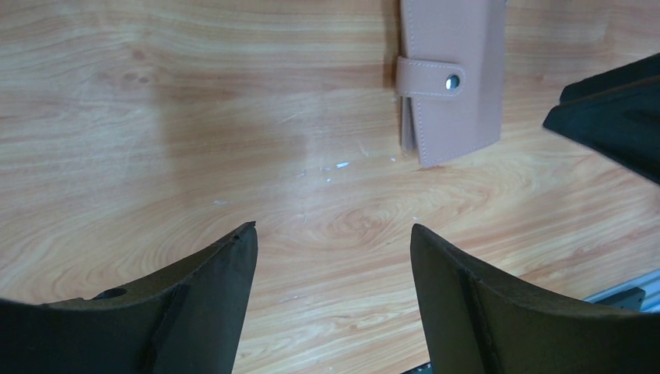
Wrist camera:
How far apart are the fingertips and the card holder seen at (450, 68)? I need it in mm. 126
